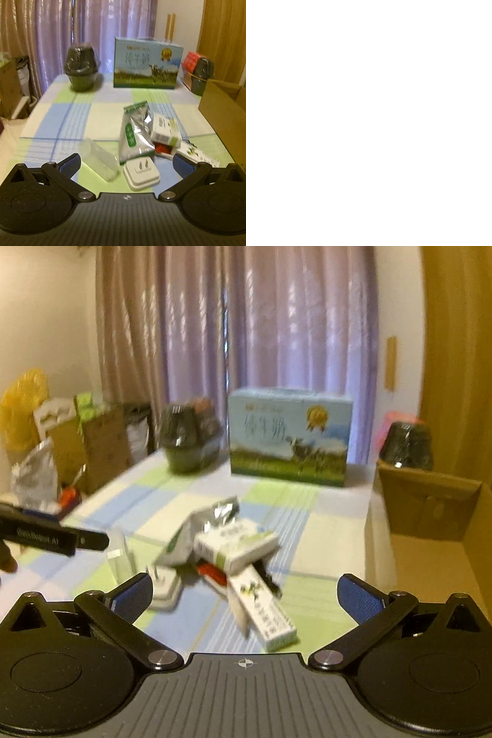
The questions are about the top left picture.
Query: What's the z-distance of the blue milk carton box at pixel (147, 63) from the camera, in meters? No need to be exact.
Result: 0.52 m.
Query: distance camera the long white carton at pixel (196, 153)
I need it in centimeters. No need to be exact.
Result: 30 cm.
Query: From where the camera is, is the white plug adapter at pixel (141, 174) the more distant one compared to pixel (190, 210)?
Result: Yes.
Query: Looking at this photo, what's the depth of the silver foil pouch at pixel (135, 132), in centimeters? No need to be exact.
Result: 33 cm.
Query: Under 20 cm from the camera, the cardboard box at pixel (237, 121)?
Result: No.
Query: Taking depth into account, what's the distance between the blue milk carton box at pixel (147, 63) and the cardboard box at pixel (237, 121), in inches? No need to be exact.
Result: 15 in.
